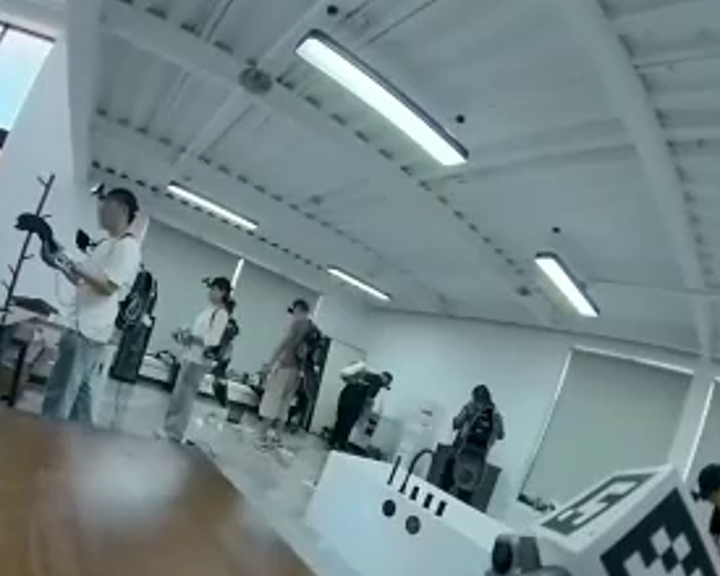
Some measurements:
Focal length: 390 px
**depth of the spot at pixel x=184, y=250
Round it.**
~186 inches

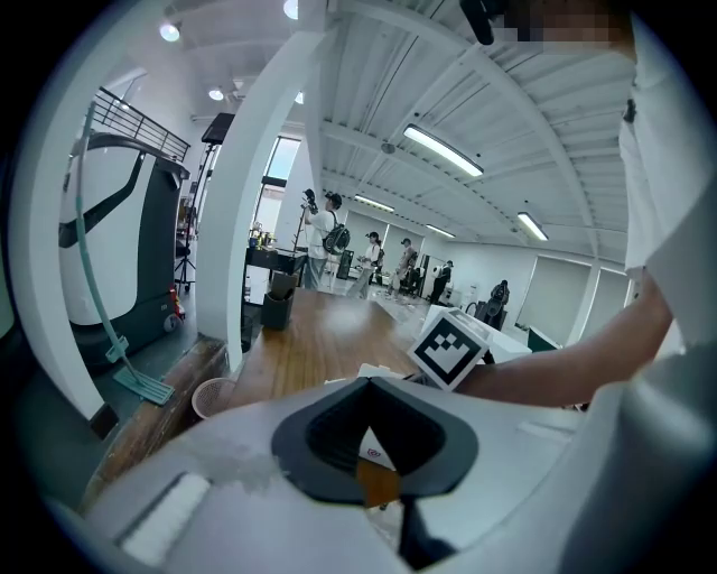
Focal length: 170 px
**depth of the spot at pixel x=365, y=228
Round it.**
~190 inches

